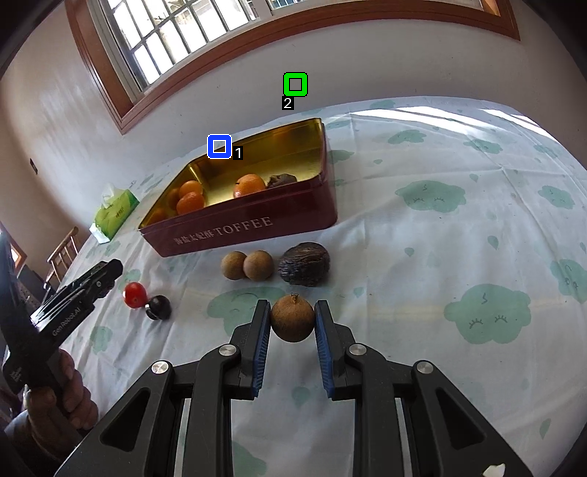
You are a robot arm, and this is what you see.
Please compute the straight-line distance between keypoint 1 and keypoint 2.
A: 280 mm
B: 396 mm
A

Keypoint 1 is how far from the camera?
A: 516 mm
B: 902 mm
A

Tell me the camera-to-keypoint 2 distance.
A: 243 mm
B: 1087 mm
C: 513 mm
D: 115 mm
C

